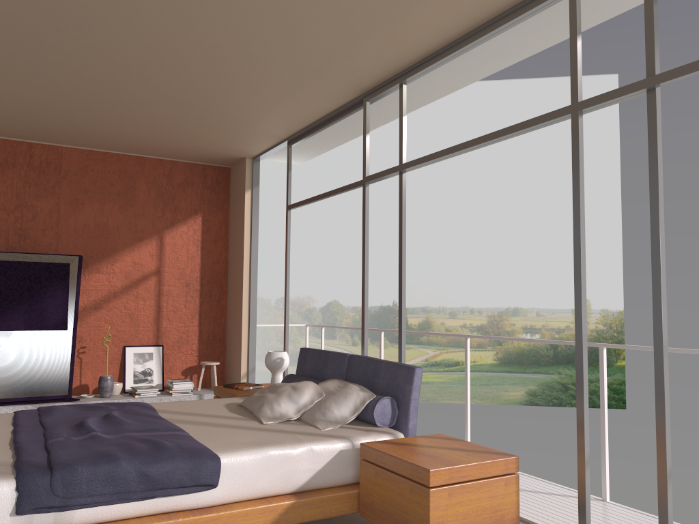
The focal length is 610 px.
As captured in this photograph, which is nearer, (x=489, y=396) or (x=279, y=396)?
(x=279, y=396)

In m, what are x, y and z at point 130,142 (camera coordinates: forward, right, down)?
(6.89, -2.49, -1.36)

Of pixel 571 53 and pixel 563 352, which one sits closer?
pixel 571 53

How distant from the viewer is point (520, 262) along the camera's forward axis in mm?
23307

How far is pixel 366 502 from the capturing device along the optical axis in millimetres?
3228

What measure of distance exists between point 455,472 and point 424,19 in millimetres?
2761

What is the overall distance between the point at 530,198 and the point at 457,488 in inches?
861

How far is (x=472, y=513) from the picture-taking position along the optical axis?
2877 millimetres

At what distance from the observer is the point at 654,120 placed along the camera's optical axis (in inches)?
115

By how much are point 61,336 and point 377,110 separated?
4.10 meters

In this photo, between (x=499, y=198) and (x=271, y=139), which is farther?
(x=499, y=198)

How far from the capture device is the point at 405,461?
2.94m

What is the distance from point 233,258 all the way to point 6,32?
4.04 meters

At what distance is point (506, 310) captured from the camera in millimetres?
23269

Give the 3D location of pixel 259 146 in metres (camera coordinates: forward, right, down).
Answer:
(7.01, -1.04, -1.34)

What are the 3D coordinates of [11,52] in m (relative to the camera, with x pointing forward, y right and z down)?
(4.48, -2.50, -1.55)

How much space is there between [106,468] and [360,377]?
1928mm

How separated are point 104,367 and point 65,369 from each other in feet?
2.14

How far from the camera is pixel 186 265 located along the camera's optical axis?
25.1 feet

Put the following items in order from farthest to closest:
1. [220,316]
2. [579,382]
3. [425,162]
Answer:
[220,316]
[425,162]
[579,382]

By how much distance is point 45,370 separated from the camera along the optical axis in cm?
639

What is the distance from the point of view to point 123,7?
3784 mm

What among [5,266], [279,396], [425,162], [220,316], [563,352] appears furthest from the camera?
[563,352]
